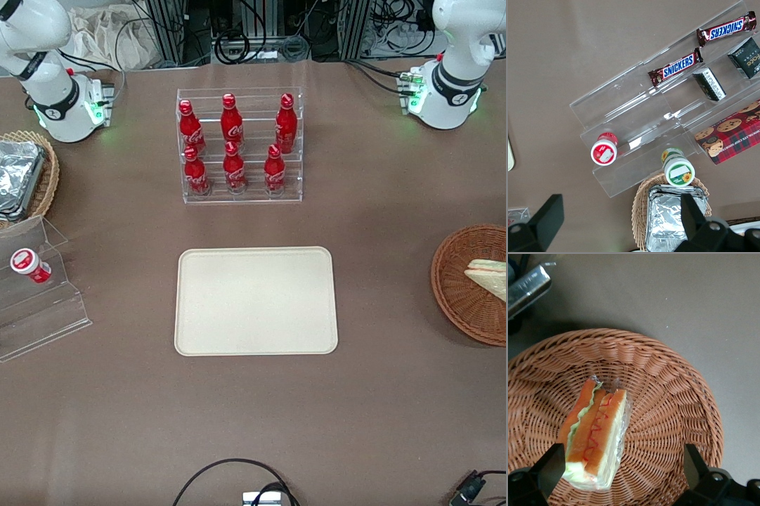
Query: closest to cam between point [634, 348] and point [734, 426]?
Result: point [634, 348]
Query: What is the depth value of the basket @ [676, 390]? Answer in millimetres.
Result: I'd estimate 262 millimetres.
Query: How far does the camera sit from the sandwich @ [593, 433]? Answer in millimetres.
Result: About 181 millimetres.
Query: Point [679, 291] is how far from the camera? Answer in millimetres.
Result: The camera is 268 millimetres from point [679, 291].
